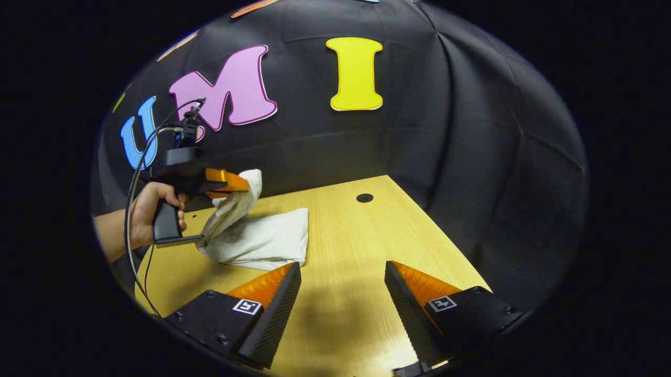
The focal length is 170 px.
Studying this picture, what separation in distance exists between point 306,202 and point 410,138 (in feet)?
1.48

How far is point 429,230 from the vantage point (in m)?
0.35

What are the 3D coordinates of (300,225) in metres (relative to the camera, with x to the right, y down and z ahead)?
(-0.094, 0.095, 0.413)

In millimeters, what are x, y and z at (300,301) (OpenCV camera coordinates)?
(-68, 231, 247)

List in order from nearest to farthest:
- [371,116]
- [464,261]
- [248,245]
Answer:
[464,261]
[248,245]
[371,116]

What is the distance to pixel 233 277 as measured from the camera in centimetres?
29.4

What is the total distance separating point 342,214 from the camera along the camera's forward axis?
47.3cm

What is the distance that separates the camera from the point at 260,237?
36.3 cm

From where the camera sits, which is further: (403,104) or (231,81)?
(403,104)

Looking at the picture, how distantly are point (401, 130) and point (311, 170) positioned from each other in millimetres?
358

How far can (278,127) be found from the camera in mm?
447

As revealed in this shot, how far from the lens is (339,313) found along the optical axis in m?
0.22

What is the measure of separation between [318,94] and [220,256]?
0.56m

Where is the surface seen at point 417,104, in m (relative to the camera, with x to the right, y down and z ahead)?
(0.271, -0.336, 0.445)

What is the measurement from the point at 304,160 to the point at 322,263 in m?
0.37

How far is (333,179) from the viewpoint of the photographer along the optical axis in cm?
61.6

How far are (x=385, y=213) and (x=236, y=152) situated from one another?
509 mm

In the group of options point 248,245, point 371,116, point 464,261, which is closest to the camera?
point 464,261

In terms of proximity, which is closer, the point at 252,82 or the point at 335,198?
the point at 252,82

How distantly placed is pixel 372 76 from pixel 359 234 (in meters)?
0.51

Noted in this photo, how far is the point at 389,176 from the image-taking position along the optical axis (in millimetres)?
649

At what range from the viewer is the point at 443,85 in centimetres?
34.6
